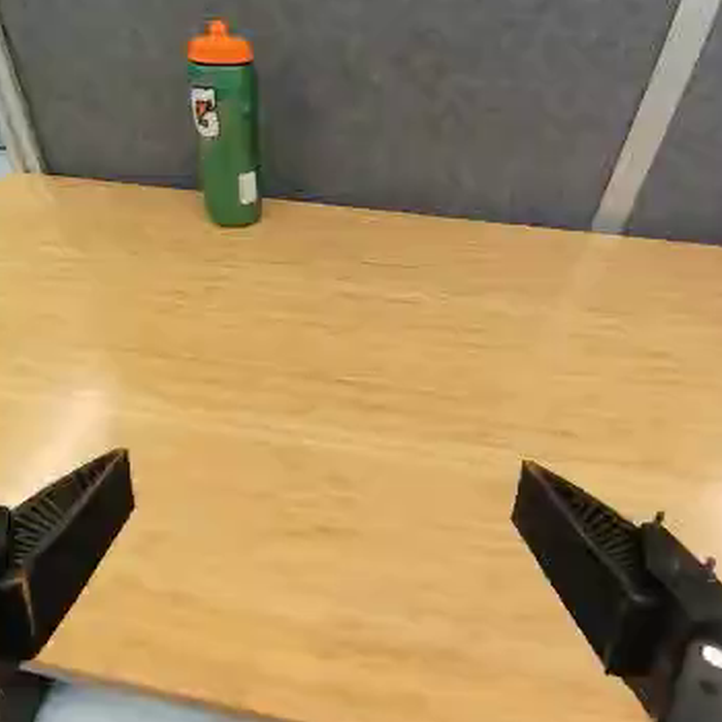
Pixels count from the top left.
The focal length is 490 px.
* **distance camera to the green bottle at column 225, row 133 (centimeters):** 55.6
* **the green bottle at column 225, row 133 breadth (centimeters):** 7.0
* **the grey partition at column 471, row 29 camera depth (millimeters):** 561
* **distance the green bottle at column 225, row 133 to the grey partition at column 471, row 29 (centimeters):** 30.6
